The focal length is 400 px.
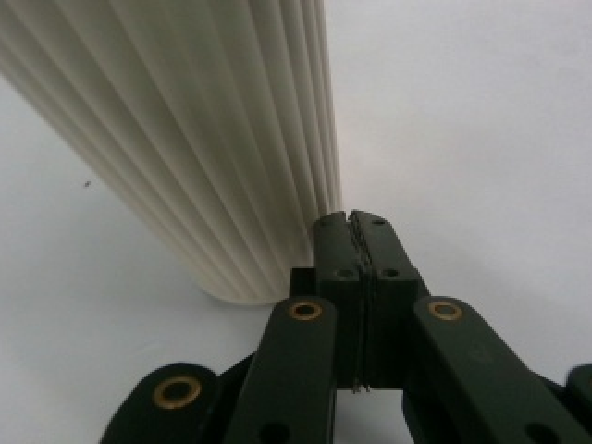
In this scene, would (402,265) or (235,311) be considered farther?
(235,311)

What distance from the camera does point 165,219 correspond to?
7.7 cm

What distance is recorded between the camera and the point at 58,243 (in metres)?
0.15

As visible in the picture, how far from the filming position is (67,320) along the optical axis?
0.438ft

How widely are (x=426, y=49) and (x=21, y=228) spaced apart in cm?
17.9

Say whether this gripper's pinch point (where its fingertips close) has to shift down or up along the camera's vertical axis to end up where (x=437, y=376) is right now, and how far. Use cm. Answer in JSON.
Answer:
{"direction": "down", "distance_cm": 1.7}

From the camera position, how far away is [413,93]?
0.527ft

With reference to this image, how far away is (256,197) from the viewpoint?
75 mm

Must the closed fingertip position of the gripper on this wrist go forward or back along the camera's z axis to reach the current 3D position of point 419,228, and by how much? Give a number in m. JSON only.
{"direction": "forward", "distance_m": 0.019}

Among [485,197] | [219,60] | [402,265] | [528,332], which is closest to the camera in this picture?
[219,60]

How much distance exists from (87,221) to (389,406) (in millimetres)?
123

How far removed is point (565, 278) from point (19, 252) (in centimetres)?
18.4

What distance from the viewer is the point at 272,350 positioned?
59 mm

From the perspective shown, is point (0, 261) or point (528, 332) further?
point (0, 261)

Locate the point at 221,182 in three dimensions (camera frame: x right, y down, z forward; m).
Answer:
(-0.013, -0.007, 0.070)

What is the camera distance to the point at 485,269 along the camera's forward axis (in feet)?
0.40

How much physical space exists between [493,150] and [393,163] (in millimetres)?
36

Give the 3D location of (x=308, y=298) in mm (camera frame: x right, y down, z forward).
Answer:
(2, 13, 69)

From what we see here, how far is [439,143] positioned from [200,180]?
10.7 cm

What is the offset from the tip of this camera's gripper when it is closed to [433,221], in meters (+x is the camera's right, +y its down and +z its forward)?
(0.032, -0.007, 0.020)

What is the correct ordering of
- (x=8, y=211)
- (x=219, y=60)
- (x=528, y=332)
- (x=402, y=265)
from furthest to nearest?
(x=8, y=211), (x=528, y=332), (x=402, y=265), (x=219, y=60)

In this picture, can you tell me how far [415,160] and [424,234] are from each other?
1.20 inches

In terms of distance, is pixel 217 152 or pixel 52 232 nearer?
pixel 217 152

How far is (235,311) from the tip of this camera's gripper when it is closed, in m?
0.04

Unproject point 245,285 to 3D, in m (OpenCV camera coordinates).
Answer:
(-0.012, 0.015, 0.098)

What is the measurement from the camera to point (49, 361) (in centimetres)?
12.8

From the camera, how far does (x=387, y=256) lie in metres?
0.08
